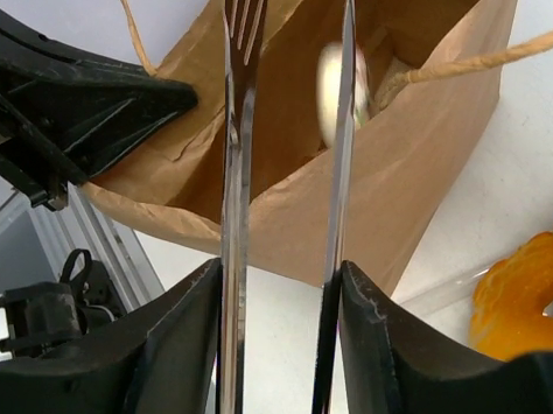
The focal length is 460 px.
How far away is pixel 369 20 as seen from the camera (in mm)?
419

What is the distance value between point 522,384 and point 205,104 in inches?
10.81

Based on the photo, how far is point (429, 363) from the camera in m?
0.068

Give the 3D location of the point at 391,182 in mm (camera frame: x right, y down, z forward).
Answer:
(63, -13, 249)

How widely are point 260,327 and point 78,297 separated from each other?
267mm

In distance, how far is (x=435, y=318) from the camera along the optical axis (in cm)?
43.8

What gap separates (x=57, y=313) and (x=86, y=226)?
210 millimetres

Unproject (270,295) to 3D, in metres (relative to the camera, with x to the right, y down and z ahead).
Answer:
(-0.007, 0.102, 0.523)

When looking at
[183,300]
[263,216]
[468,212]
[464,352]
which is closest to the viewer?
[464,352]

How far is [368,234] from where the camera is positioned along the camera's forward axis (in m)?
0.289

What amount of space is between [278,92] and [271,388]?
12.77 inches

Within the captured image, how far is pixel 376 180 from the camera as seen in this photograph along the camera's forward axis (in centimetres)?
23.5

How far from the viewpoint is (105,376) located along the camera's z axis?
0.202 feet

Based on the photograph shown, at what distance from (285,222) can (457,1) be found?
26.4 centimetres

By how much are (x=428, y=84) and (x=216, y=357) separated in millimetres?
147

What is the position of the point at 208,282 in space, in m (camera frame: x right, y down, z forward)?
(-0.018, 0.021, 0.125)

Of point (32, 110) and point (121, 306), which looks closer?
point (32, 110)

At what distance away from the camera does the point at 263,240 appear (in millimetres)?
222

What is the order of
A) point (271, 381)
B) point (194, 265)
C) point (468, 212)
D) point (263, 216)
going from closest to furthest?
1. point (263, 216)
2. point (468, 212)
3. point (271, 381)
4. point (194, 265)

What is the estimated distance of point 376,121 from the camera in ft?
0.637

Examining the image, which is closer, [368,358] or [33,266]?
[368,358]

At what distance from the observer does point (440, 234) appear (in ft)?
1.499

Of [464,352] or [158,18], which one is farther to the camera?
[158,18]
